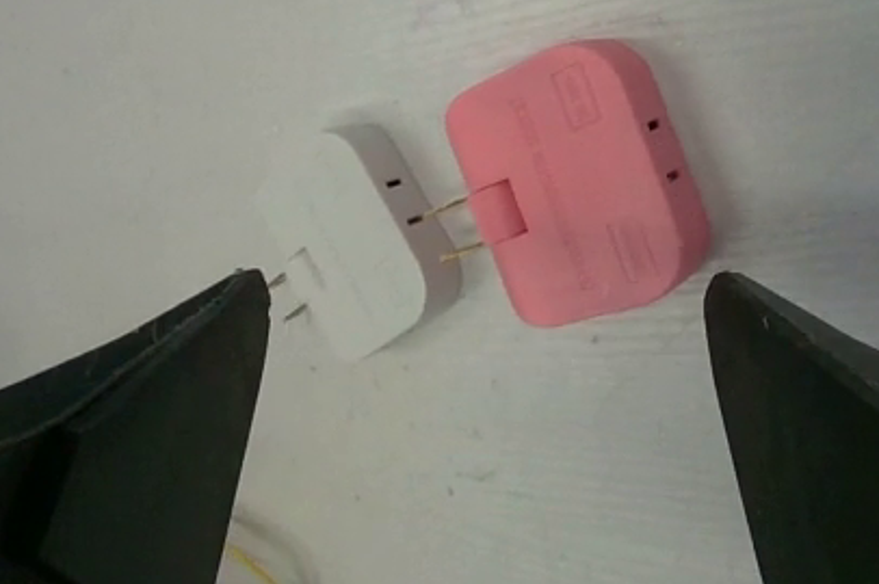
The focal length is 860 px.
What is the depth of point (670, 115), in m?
0.204
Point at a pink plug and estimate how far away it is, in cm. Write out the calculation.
Location: (585, 200)
Edges: (528, 59), (628, 308)
Apparent span = √((628 − 528)² + (308 − 59)²) = 268 px
Physical span ≈ 6.4 cm
Depth = focal length × physical span ÷ apparent span = 860 × 6.4 ÷ 268 = 20.5 cm
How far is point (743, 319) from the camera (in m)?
0.127
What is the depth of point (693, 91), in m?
0.199
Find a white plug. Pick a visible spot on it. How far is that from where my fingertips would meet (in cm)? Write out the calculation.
Where the fingertips would meet: pixel (485, 293), depth ≈ 14.9 cm
White plug: pixel (373, 269), depth ≈ 25.0 cm
Forward = object depth − fingertip depth = 25.0 − 14.9 = 10.1 cm
Right of the fingertips ≈ -3.4 cm
Down from the fingertips ≈ 0.5 cm
Straight-line distance = √(forward² + right² + down²) = √(10.1² + (-3.4)² + 0.5²) = 10.7 cm
